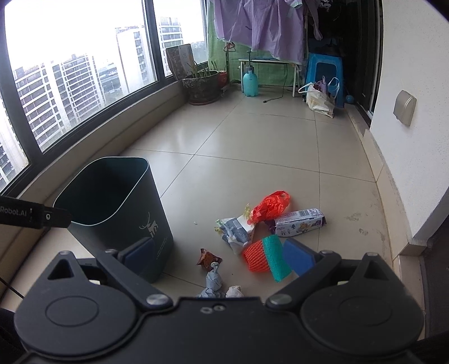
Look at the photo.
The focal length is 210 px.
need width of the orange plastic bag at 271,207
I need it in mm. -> 69 millimetres
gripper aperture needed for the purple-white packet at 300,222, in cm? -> 7.3 centimetres
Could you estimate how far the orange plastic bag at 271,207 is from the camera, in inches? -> 25.0 inches
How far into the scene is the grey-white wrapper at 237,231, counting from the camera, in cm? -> 58.5 centimetres
